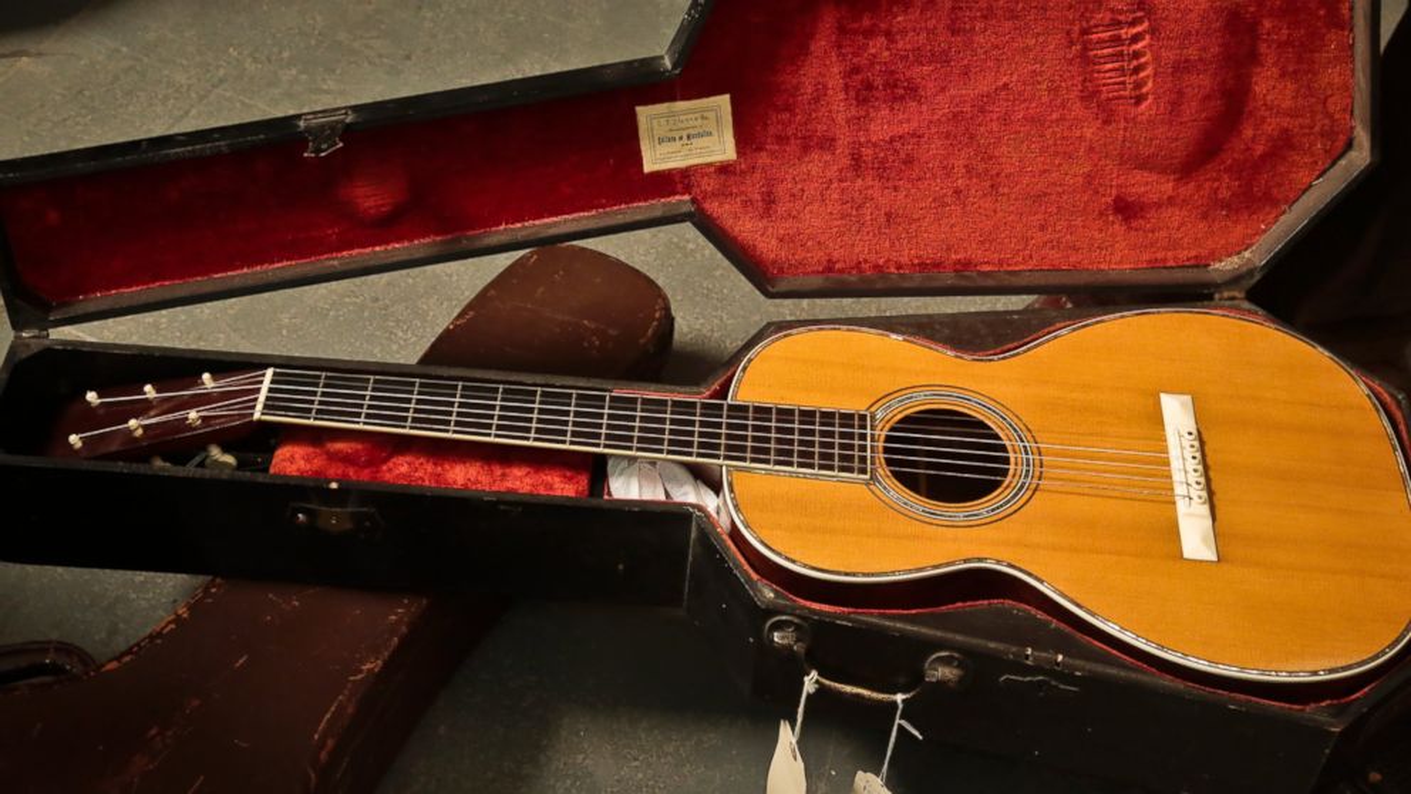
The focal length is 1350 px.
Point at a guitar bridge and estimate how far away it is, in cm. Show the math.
Position in the image: (1188, 478)
Opposite edges: (1175, 394), (1202, 559)
Apparent size = sqrt((1202 - 1175)^2 + (559 - 394)^2) = 167 px
Real size: about 11.2 cm
Depth = focal length * real size / apparent size = 1350 * 11.2 / 167 = 90.5 cm
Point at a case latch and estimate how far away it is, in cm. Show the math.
Position in the image: (333, 518)
Opposite edges: (289, 515), (381, 522)
Apparent size = sqrt((381 - 289)^2 + (522 - 515)^2) = 92 px
Real size: about 6.3 cm
Depth = focal length * real size / apparent size = 1350 * 6.3 / 92 = 92.4 cm
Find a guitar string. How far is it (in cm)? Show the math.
Position in the image: (936, 473)
Opposite edges: (100, 430), (1158, 490)
Apparent size = sqrt((1158 - 100)^2 + (490 - 430)^2) = 1060 px
Real size: about 72.8 cm
Depth = focal length * real size / apparent size = 1350 * 72.8 / 1060 = 92.7 cm
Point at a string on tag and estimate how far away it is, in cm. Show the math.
Position in the image: (892, 737)
Opposite edges: (882, 781), (906, 696)
Apparent size = sqrt((906 - 882)^2 + (781 - 696)^2) = 88 px
Real size: about 5.9 cm
Depth = focal length * real size / apparent size = 1350 * 5.9 / 88 = 90.5 cm
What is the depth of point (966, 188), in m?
1.014
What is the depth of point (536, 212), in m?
1.003
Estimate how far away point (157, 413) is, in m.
0.935
